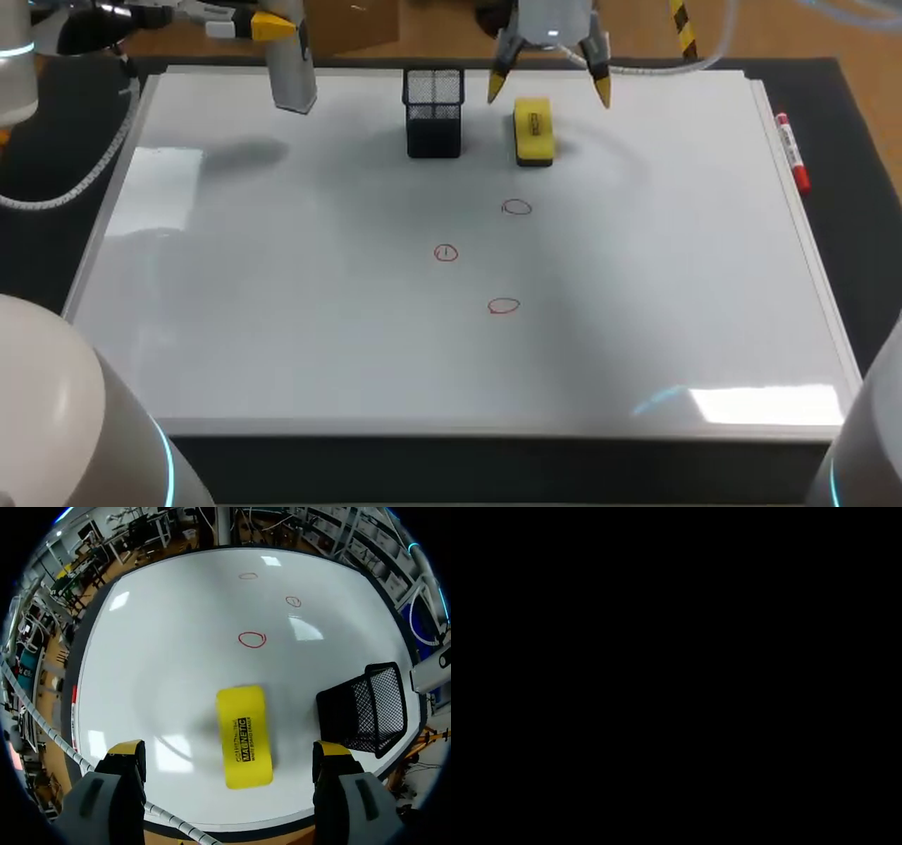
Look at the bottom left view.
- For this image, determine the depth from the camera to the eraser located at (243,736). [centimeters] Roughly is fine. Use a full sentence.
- From where the picture was taken, the eraser located at (243,736) is about 14cm away.
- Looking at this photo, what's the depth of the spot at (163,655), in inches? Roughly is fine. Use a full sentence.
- The distance from the camera to the spot at (163,655) is 8in.
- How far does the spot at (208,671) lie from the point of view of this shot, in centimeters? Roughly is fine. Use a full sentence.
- The spot at (208,671) is at a depth of 19cm.
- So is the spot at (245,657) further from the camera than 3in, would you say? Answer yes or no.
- Yes.
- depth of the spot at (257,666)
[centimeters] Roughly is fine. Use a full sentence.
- The distance between the lens and the spot at (257,666) is 19cm.
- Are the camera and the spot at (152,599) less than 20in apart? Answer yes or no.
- Yes.
